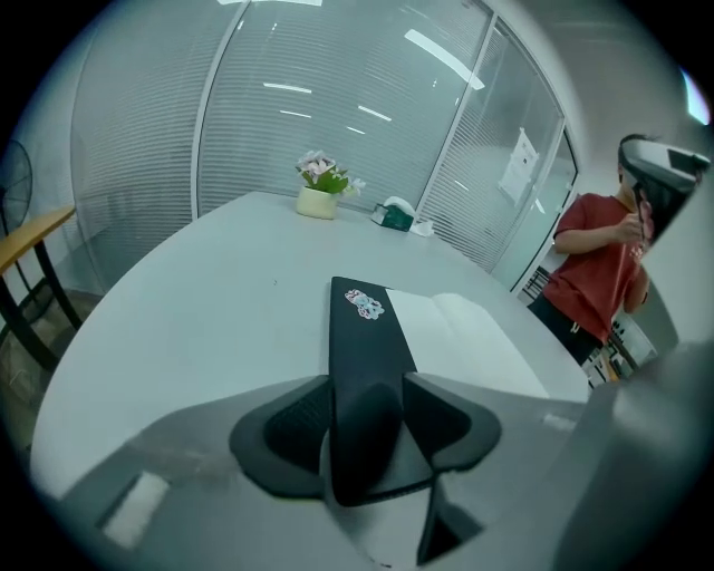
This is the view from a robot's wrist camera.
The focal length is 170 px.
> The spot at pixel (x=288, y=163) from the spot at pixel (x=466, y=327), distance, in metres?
About 0.773m.
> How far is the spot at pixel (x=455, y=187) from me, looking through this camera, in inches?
About 29.7in.
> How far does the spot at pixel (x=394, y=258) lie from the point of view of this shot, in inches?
About 14.2in.
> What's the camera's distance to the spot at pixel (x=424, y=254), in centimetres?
About 46.6cm.
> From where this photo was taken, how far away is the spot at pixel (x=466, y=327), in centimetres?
About 20.5cm.
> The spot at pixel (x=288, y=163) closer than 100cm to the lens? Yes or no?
Yes.
